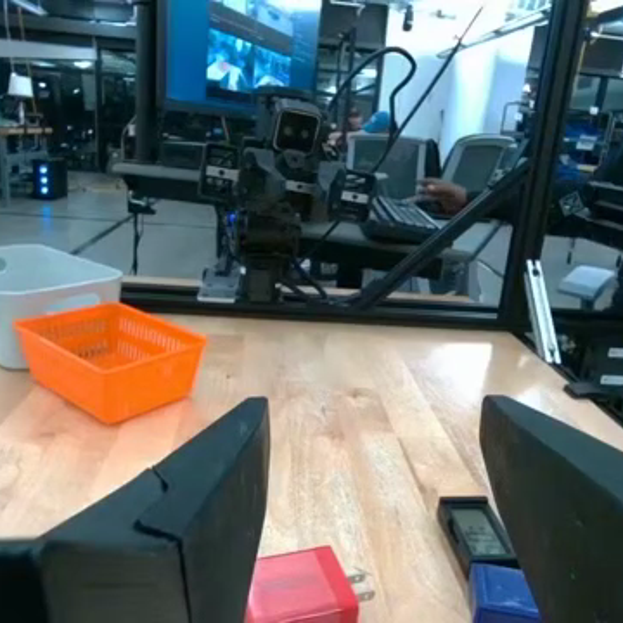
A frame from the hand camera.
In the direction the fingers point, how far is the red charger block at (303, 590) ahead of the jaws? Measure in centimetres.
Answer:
Around 11.9 centimetres
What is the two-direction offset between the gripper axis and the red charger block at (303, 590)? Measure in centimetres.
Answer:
1.9 centimetres to the left; 16.9 centimetres down
